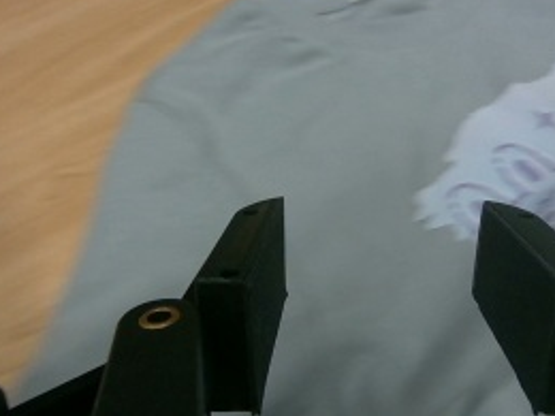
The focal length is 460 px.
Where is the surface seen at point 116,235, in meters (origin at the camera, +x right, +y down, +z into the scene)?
(-0.069, 0.012, 0.211)

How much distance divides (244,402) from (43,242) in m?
0.17

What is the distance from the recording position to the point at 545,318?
2.74 inches

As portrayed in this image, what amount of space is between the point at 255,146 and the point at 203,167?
1.02 inches

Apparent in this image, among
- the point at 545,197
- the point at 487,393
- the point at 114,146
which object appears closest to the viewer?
the point at 487,393

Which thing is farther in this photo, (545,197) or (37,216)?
(37,216)

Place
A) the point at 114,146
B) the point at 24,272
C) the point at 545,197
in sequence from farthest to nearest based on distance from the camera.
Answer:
the point at 114,146 > the point at 24,272 > the point at 545,197

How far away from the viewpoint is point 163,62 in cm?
25.8

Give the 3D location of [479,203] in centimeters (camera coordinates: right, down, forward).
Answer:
(8.8, -0.2, 19.2)

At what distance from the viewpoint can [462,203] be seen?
19.4 centimetres

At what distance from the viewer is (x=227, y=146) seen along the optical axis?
0.741 ft

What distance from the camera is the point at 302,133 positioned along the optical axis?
22.3 cm

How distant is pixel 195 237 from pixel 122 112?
85 millimetres

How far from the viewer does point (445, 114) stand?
217 mm

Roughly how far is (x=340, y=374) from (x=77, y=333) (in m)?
0.10

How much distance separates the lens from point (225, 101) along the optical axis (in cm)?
23.9

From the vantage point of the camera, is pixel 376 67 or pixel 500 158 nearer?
pixel 500 158

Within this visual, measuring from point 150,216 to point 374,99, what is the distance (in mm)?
121

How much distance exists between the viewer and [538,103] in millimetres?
209

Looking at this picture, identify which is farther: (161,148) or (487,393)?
(161,148)

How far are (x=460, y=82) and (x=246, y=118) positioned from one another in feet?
0.36

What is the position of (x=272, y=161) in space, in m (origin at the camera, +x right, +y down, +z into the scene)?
(-0.002, -0.022, 0.218)

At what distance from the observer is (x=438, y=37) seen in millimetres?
241
